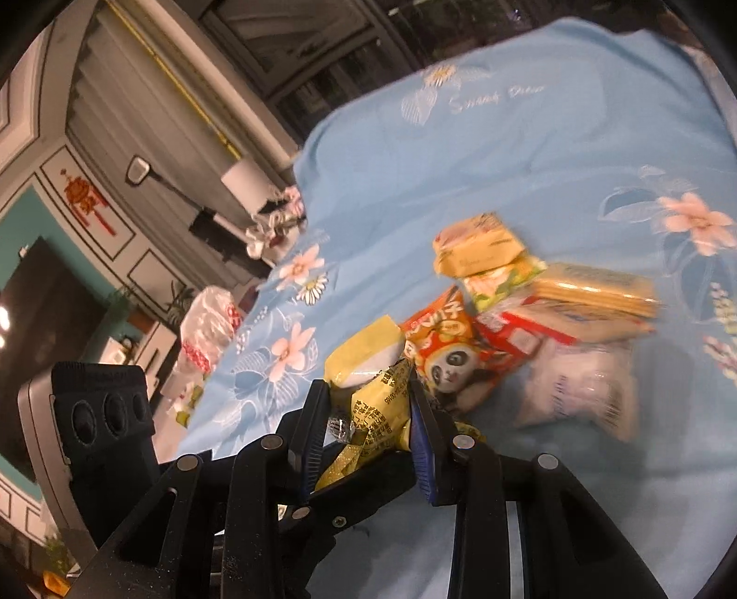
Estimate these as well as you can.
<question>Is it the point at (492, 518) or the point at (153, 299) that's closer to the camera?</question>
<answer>The point at (492, 518)</answer>
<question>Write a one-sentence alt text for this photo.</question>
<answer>A black gripper holds a yellow packet over a blue floral cloth with a pile of small wrapped packs on it.</answer>
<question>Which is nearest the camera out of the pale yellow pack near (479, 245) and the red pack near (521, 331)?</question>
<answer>The red pack</answer>
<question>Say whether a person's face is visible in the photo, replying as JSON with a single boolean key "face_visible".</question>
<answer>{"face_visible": false}</answer>
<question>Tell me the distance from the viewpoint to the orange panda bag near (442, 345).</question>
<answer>7.9 inches</answer>
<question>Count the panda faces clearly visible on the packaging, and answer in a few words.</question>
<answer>One panda face</answer>
